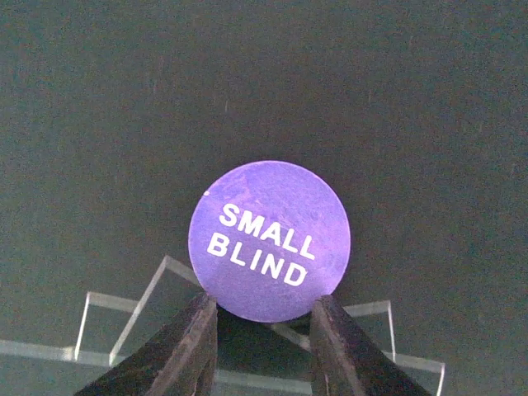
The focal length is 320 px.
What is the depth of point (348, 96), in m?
0.098
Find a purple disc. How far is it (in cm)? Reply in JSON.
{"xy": [270, 230], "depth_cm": 8.9}
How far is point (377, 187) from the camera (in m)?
0.098
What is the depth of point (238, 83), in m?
0.097
